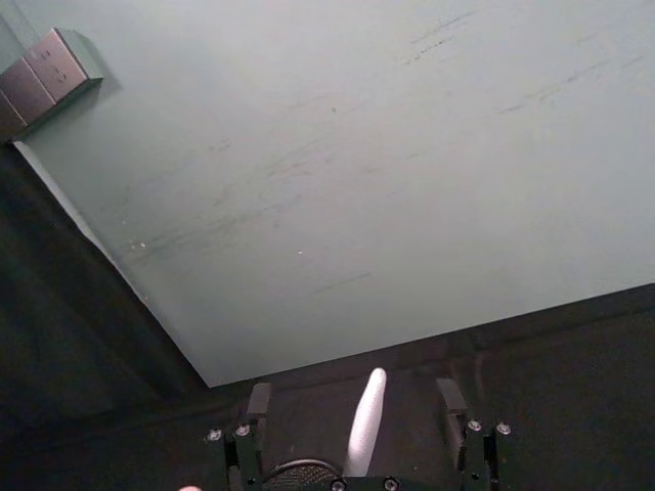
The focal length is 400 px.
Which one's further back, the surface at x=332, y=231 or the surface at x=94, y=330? The surface at x=94, y=330
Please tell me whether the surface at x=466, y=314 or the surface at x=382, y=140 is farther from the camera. The surface at x=466, y=314
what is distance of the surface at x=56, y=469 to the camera Roughly 57.2 cm
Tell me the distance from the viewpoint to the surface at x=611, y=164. Roughly 61.2 cm
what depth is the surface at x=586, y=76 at Roughly 56.8 cm
